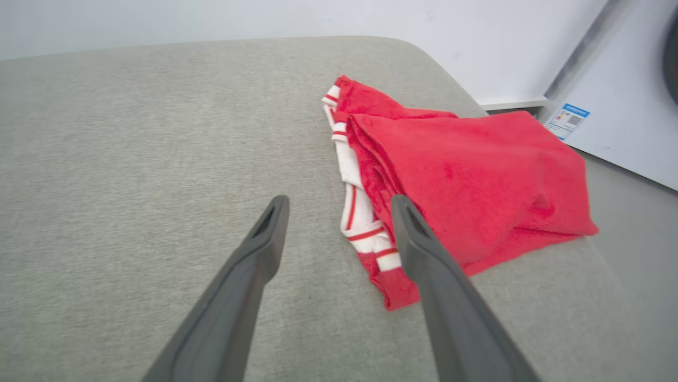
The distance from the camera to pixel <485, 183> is 17cm.
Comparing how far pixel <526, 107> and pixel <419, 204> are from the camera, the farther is pixel <526, 107>.
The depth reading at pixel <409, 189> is 16cm.
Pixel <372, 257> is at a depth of 17cm.
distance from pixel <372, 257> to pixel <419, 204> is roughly 5cm
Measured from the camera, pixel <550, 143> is 22cm away.
